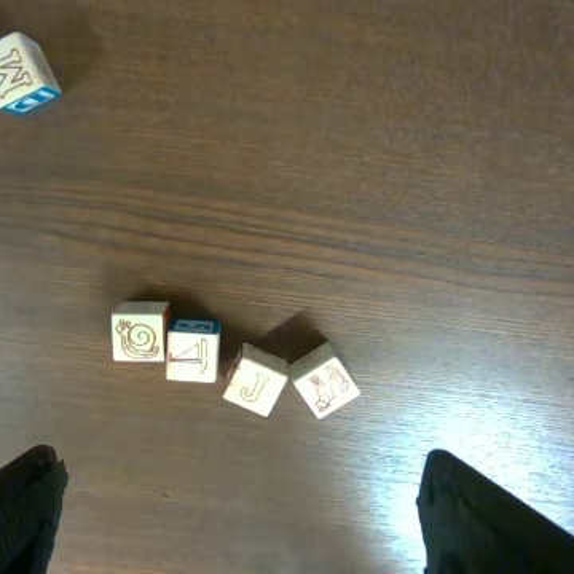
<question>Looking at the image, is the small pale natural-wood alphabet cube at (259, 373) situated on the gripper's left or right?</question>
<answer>right</answer>
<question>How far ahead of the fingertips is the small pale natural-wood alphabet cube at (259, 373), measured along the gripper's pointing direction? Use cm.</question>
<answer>18.6 cm</answer>
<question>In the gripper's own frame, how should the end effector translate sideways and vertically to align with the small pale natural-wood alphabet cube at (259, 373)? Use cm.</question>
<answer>right by 1.1 cm / down by 10.4 cm</answer>
